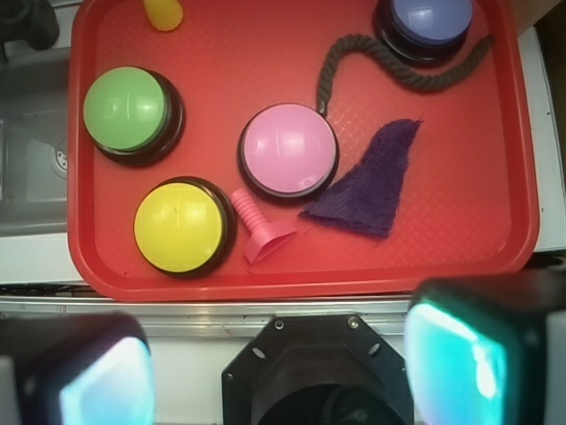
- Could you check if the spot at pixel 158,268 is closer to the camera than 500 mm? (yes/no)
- yes
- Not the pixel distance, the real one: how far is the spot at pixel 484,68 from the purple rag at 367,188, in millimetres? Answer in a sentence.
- As the crow flies, the spot at pixel 484,68 to the purple rag at 367,188 is 170 mm.
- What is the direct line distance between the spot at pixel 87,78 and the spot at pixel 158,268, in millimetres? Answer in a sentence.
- Measured point to point, the spot at pixel 87,78 and the spot at pixel 158,268 are 191 mm apart.
